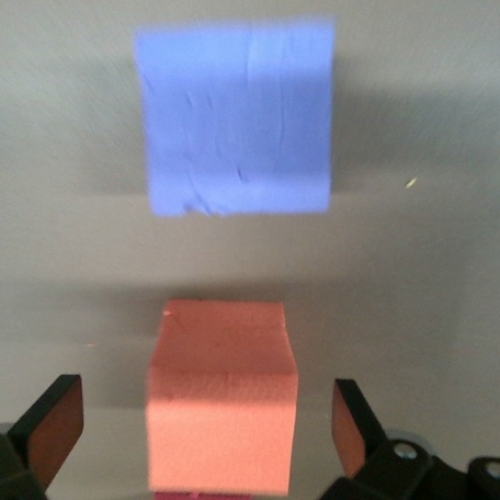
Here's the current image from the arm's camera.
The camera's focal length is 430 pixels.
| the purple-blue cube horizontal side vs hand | right |
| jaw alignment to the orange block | right 0.6 cm and up 1.2 cm |
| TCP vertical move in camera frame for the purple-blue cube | up |
